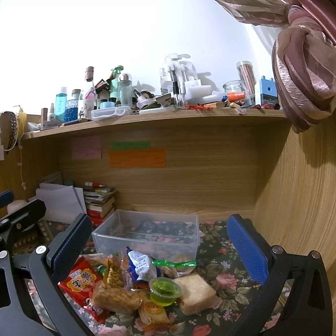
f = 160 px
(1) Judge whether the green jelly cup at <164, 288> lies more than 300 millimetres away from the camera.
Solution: Nope.
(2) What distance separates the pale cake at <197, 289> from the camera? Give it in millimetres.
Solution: 213 millimetres.
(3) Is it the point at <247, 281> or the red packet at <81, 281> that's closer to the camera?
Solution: The red packet at <81, 281>.
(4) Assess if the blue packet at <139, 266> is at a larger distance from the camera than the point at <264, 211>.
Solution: Nope.
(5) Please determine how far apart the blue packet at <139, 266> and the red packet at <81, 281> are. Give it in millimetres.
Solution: 116 millimetres.
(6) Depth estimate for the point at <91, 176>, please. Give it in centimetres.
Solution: 57.1 centimetres.
